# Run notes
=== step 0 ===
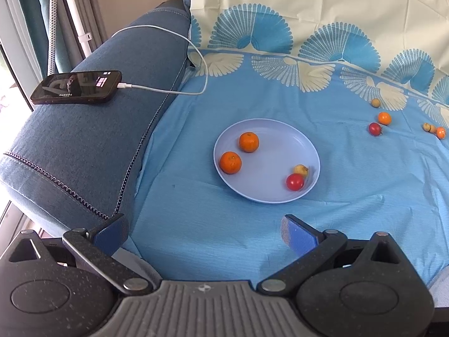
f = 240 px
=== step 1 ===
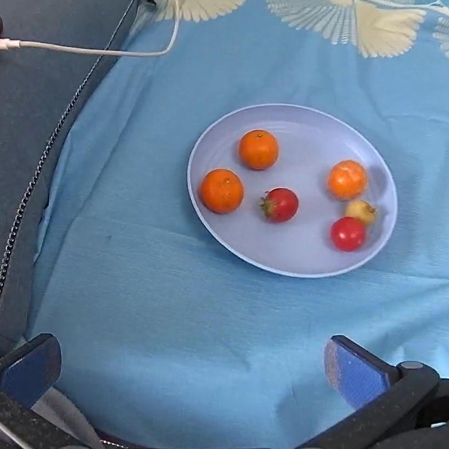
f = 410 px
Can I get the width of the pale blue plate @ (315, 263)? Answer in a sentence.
The breadth of the pale blue plate @ (315, 263) is about 19 cm.

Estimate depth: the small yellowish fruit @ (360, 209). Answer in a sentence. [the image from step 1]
The small yellowish fruit @ (360, 209) has a depth from the camera of 34 cm.

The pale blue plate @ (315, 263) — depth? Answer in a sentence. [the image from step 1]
Relative to the camera, the pale blue plate @ (315, 263) sits at a depth of 33 cm.

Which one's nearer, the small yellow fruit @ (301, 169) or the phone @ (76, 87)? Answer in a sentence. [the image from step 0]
Of the small yellow fruit @ (301, 169) and the phone @ (76, 87), the shallower in depth is the phone.

